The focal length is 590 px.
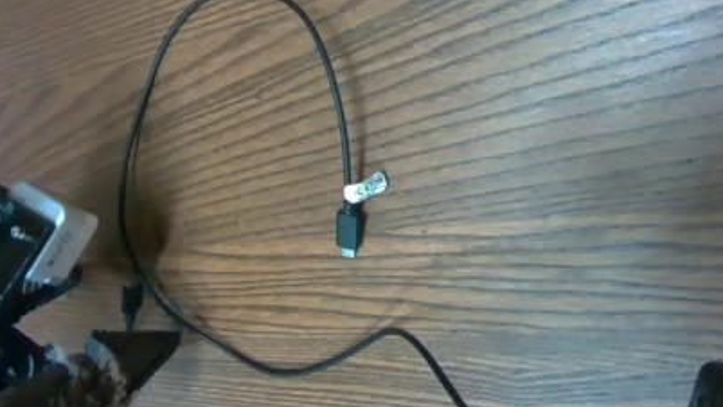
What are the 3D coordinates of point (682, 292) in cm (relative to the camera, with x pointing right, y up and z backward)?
(13.6, -3.8, -23.8)

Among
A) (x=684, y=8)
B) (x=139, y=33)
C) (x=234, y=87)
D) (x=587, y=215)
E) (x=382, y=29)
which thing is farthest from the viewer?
(x=139, y=33)

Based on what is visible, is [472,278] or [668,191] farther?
[472,278]

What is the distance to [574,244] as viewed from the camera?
0.840 ft

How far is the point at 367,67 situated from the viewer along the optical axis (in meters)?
0.291

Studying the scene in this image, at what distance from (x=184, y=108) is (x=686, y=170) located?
0.274 metres

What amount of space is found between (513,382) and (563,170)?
0.353 feet

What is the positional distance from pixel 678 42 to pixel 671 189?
0.060 m

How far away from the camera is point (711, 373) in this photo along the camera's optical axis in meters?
0.087

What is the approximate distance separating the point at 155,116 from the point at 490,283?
22.8 cm

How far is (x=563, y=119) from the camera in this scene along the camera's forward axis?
0.814 ft

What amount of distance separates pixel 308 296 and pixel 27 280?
142mm

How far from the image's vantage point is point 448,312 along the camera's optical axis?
29.4 centimetres

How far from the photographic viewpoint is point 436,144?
280 mm

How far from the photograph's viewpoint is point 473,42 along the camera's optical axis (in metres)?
0.261

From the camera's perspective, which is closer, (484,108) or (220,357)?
(484,108)

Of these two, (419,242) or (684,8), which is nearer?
(684,8)

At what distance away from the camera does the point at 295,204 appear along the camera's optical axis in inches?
12.91

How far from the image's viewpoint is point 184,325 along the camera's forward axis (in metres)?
0.388

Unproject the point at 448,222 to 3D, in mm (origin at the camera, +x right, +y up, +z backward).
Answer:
(43, -9, -285)

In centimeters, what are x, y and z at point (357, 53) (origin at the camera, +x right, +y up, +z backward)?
(-0.2, 7.6, -29.2)

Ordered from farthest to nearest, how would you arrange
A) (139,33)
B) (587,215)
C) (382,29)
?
1. (139,33)
2. (382,29)
3. (587,215)

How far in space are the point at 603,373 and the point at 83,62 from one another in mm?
362
